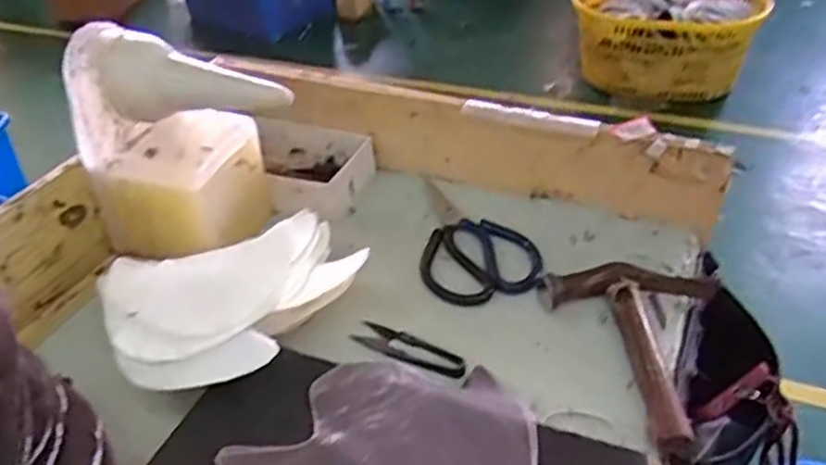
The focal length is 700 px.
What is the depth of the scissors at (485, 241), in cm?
66.5
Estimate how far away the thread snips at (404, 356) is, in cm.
56.1
